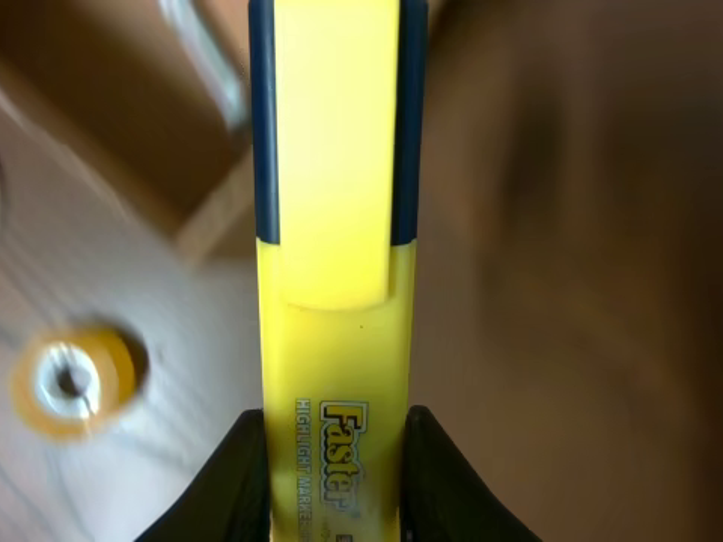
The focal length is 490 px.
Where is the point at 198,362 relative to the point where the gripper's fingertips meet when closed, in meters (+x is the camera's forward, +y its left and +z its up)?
(0.155, 0.079, -0.013)

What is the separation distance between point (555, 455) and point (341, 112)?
252 millimetres

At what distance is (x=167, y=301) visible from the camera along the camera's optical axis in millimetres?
249

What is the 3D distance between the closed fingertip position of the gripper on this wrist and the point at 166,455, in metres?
0.193

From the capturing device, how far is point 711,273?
26.3 cm

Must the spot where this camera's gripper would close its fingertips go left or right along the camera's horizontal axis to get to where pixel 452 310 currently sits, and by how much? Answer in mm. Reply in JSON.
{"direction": "right", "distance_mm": 53}

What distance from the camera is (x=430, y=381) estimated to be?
0.256 meters

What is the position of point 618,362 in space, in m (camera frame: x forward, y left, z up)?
(0.261, -0.133, -0.047)

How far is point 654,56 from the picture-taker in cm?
25.9

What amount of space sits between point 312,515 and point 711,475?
275 millimetres

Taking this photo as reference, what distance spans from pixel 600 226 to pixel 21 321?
0.306 m

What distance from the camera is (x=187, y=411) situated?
0.821 ft

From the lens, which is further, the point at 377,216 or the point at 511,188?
the point at 511,188

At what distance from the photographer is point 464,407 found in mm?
257

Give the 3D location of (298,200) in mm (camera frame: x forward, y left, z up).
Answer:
(65, 8, 9)

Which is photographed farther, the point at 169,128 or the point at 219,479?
the point at 169,128

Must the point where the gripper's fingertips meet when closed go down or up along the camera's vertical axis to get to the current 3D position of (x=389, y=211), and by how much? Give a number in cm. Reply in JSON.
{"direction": "up", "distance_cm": 4.2}

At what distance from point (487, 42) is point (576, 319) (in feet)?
0.494

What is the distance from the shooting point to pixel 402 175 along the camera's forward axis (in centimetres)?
6.5

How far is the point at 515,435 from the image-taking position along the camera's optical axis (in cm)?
25.9

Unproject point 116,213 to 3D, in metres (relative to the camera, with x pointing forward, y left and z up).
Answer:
(0.246, 0.128, 0.030)

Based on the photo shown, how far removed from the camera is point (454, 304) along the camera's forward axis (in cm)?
25.6

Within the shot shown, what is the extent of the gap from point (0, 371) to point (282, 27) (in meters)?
0.272

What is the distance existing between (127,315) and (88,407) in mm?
49
